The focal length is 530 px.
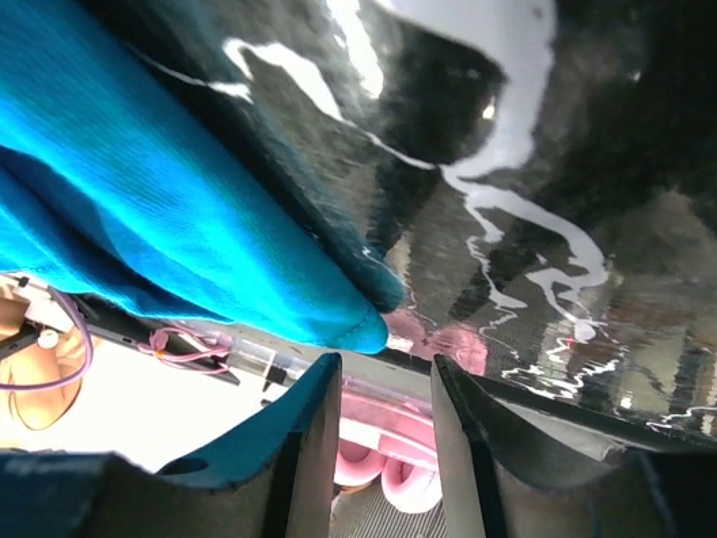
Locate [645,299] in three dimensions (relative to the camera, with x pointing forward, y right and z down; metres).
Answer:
(0.071, 0.040, 0.004)

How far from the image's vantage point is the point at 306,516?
8.8 cm

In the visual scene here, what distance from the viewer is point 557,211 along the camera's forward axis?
0.058 metres

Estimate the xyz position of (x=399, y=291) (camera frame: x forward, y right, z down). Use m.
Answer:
(0.117, 0.009, 0.005)

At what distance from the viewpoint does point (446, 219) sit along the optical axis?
7.1 cm

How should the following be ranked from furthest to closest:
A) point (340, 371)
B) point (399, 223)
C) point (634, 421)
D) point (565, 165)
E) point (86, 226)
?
point (634, 421)
point (340, 371)
point (86, 226)
point (399, 223)
point (565, 165)

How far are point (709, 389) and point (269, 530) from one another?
0.291 feet

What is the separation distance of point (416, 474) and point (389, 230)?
506mm

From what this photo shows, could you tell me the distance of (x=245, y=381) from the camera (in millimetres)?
881

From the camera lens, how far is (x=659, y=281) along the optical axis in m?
0.064

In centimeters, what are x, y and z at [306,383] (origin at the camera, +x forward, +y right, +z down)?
(11.9, -1.2, 2.6)

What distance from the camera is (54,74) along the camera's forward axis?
5.4 cm

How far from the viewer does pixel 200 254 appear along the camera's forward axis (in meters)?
0.091

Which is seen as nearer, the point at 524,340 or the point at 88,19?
the point at 88,19

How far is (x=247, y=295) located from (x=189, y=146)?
4.6 centimetres

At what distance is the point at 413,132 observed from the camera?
5.4 cm

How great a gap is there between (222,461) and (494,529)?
0.039 meters

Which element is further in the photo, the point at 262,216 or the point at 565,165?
the point at 262,216

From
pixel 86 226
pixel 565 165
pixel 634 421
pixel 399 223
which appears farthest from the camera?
pixel 634 421

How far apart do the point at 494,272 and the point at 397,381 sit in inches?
8.17

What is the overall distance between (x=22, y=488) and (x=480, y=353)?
131 millimetres

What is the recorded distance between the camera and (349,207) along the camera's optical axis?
0.080 meters

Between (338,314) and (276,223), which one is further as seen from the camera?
(338,314)
